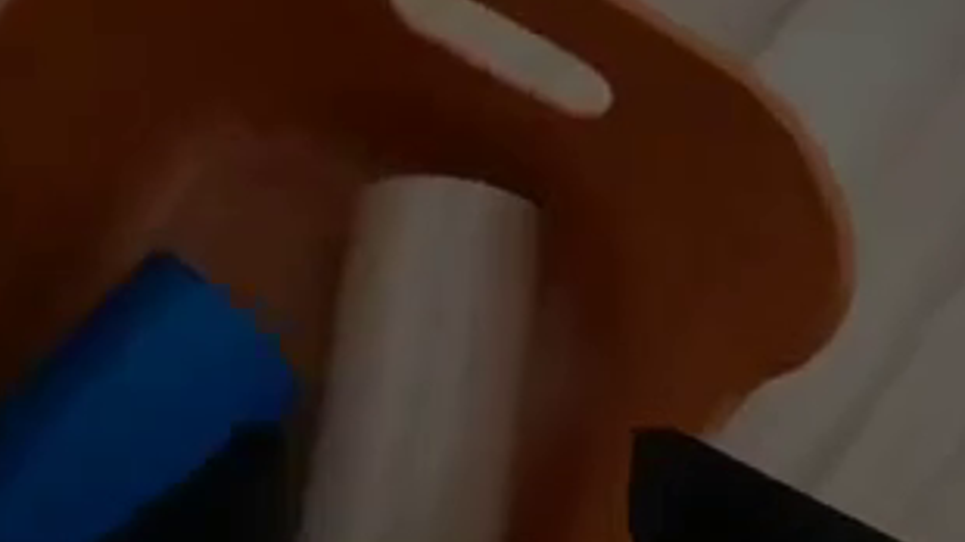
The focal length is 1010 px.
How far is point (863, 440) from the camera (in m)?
0.17
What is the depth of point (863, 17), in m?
0.18
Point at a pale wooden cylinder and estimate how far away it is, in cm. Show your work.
Pixel: (418, 434)
Opposite edges: (329, 385), (514, 408)
Size in the image = √((514 - 329)² + (408 - 385)²) = 186 px
Real size ≈ 2.5 cm
Distance from the camera = focal length × real size / size in the image = 1010 × 2.5 / 186 = 13.6 cm
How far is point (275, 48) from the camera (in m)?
0.14
